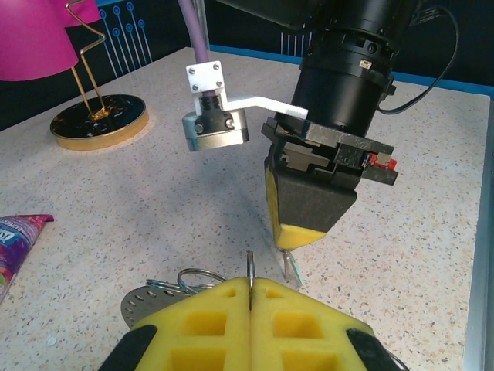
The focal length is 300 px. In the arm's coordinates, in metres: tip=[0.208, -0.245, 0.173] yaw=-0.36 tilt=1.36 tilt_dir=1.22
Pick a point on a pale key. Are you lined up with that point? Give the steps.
Pale key: pixel (292, 267)
Spot straight below the gripper: below the picture
Error right in the picture: about 0.031 m
Error up in the picture: about 0.121 m
Picture right, in the arm's axes = (cos(yaw), sin(yaw)) = (cos(-0.36), sin(-0.36)) = (0.936, -0.352)
Picture up, in the arm's axes = (-sin(yaw), cos(yaw)) = (0.352, 0.936)
Move = error right * picture right + error up * picture up = 0.031 * (0.936, -0.352) + 0.121 * (0.352, 0.936) = (0.072, 0.102) m
Goal = tip + move = (0.208, -0.245) + (0.072, 0.102) = (0.280, -0.143) m
Distance to move = sqrt(0.072^2 + 0.102^2) = 0.125 m
Lined up (within 0.02 m)? 0.125 >= 0.02, so no
